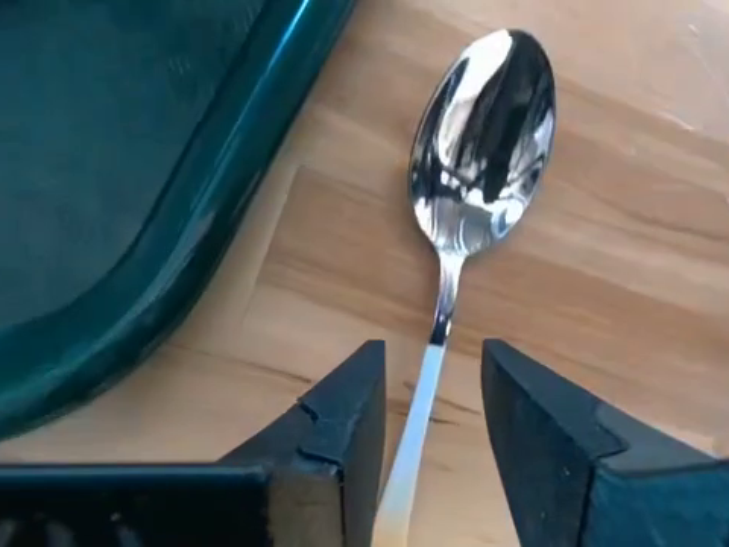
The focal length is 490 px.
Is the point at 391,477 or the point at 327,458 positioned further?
the point at 391,477

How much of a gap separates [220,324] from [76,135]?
2.18 inches

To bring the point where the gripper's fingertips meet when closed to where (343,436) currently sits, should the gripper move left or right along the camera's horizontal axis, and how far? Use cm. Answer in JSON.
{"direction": "left", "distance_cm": 1.9}

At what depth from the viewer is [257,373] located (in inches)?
4.88

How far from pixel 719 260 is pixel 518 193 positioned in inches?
2.72

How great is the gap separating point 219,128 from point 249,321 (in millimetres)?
47

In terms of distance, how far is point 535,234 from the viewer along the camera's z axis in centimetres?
13.3

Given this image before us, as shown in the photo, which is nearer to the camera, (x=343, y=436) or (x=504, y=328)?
(x=343, y=436)

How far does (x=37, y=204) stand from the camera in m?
0.117

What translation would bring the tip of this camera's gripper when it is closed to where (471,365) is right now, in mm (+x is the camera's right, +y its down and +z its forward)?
(12, 6, 22)

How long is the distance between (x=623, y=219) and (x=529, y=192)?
1.29 inches

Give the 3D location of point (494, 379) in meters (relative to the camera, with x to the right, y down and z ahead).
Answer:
(0.025, 0.020, 0.092)

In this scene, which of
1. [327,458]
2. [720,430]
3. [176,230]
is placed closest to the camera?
[327,458]

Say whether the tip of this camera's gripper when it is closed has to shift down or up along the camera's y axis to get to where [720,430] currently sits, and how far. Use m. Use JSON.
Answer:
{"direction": "down", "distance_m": 0.028}

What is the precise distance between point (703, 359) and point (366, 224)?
0.107m

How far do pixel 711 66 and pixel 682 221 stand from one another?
0.047 metres

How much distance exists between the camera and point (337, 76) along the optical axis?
0.126 metres

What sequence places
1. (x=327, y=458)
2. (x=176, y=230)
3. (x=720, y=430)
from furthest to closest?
(x=720, y=430), (x=176, y=230), (x=327, y=458)

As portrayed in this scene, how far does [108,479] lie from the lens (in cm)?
3.5

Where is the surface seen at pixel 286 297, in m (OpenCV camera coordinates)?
(-0.019, 0.006, 0.125)

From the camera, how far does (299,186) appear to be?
0.125 metres

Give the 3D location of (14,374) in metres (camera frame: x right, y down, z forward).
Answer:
(-0.079, 0.023, 0.114)

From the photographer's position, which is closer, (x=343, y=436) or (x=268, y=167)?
(x=343, y=436)

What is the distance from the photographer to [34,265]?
0.384 ft

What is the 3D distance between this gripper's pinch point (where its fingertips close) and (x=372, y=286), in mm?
29

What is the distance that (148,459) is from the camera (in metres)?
0.124

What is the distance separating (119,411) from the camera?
0.121 meters
